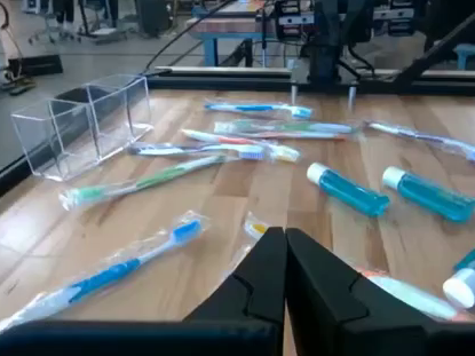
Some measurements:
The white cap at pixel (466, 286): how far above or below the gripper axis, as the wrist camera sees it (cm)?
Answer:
Shift 9.9 cm down to line up.
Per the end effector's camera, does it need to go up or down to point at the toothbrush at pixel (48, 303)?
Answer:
The gripper should go down.
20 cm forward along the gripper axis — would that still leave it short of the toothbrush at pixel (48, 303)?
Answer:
no
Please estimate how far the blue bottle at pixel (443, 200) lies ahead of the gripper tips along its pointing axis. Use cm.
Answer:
That'd be 23.2 cm.
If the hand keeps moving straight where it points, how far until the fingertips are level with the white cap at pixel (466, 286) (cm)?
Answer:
Estimated 12.3 cm.
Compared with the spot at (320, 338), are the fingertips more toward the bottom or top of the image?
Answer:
The fingertips are nearer the top of the image than the spot at (320, 338).
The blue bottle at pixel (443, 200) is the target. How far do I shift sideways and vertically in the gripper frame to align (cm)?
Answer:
It's 17.6 cm to the right and 7.8 cm down in the gripper's frame.
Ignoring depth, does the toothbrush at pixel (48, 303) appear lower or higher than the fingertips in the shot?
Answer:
In the shot, the toothbrush at pixel (48, 303) appears lower than the fingertips.
